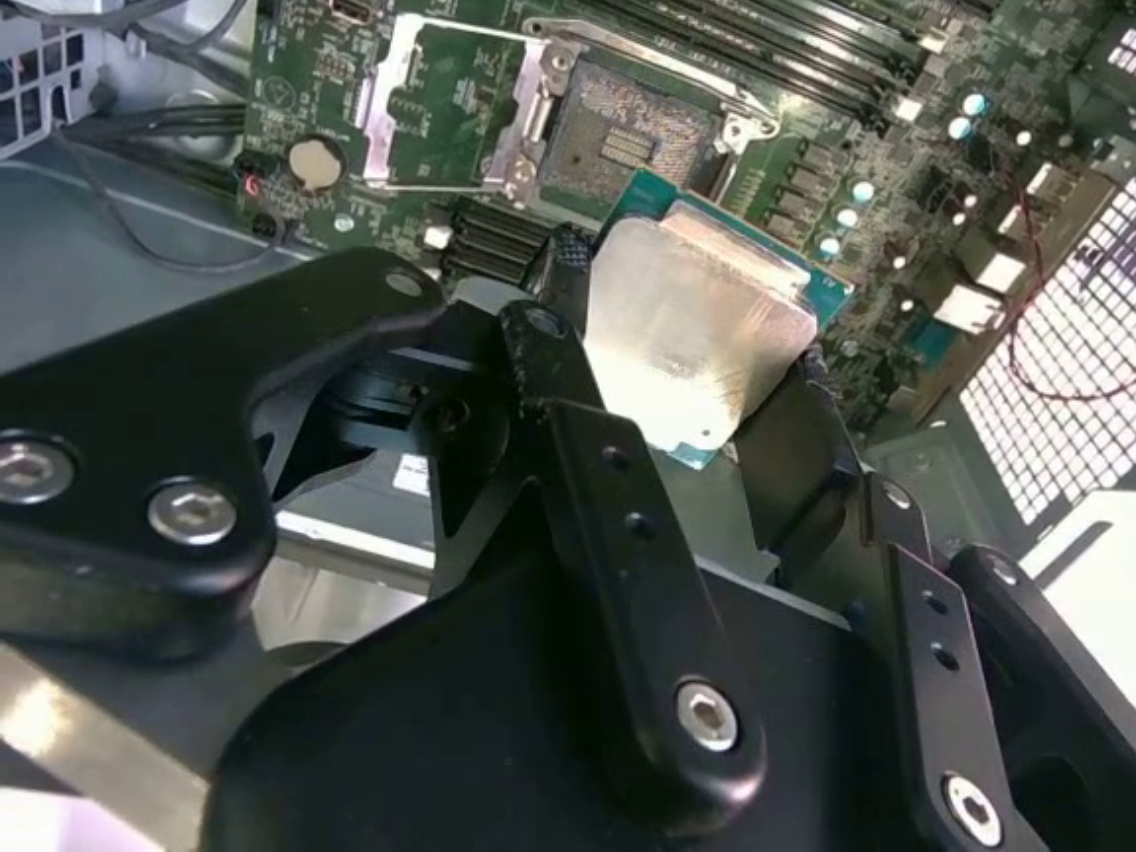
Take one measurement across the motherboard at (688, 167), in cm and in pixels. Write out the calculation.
Actual span ≈ 32.1 cm
Edges: (239, 167), (1079, 167)
Span in the image = 1079 - 239 = 840 px
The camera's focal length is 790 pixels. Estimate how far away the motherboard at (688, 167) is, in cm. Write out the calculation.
Distance = focal length * actual span / span in the image = 790 * 32.1 / 840 = 30.2 cm
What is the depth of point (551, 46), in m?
0.28
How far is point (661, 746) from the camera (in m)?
0.06
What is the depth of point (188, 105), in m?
0.31
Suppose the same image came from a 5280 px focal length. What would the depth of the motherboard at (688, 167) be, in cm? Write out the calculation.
Distance = focal length * actual span / span in the image = 5280 * 32.1 / 840 = 201.8 cm
